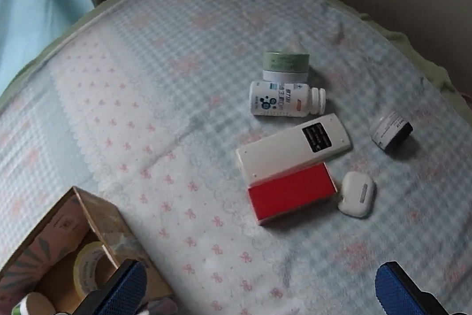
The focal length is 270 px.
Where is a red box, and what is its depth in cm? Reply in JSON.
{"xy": [285, 194], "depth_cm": 32.6}
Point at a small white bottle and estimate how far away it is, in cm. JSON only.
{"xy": [270, 98], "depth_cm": 35.8}
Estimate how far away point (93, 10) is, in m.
0.516
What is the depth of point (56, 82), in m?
0.444
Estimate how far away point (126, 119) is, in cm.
40.4
